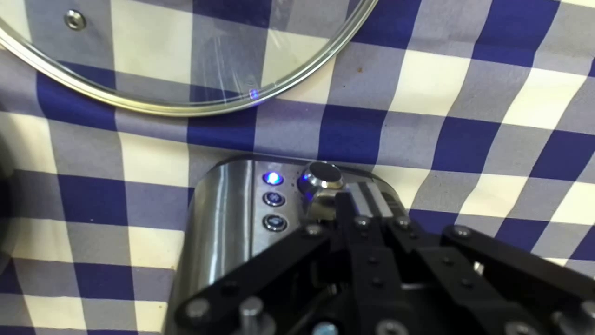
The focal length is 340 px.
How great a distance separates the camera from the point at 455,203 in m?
0.279

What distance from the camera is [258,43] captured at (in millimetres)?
208

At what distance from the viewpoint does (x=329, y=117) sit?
0.234 meters

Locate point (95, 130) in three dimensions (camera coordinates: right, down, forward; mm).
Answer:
(-133, -24, 225)

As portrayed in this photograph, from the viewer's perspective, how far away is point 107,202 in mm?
252

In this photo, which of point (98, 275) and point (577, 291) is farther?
point (98, 275)

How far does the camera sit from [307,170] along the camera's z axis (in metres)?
0.204

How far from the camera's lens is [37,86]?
0.683ft

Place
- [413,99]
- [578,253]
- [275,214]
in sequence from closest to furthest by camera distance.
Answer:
[275,214], [413,99], [578,253]

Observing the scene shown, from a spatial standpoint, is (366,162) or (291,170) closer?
(291,170)

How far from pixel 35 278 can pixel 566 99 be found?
1.416ft

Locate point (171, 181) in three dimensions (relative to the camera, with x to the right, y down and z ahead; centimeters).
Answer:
(-9.1, 1.0, 24.9)

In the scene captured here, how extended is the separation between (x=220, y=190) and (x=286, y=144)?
0.062 meters

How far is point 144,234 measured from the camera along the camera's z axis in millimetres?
269

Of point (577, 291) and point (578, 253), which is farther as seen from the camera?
point (578, 253)

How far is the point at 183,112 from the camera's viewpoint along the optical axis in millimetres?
217

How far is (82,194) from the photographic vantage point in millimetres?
248

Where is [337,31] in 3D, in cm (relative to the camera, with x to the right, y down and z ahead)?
(2.5, -8.3, 20.7)

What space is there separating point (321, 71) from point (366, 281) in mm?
158

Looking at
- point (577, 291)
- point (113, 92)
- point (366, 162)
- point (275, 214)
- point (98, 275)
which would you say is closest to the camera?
point (577, 291)

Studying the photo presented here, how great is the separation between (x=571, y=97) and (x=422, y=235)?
20.5cm

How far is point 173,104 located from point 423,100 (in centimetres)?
16.6

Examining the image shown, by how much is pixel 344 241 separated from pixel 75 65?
0.633 ft
